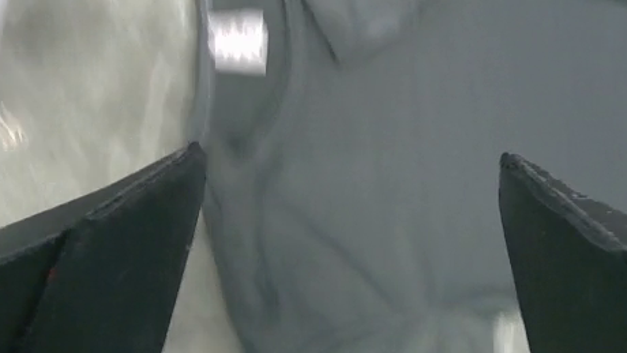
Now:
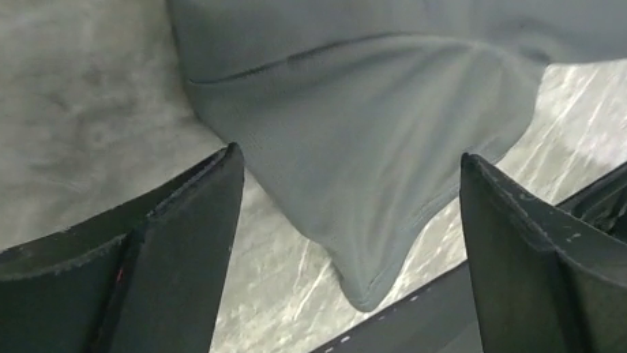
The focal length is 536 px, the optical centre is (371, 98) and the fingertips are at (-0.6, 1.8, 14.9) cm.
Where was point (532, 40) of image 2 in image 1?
[482, 301]
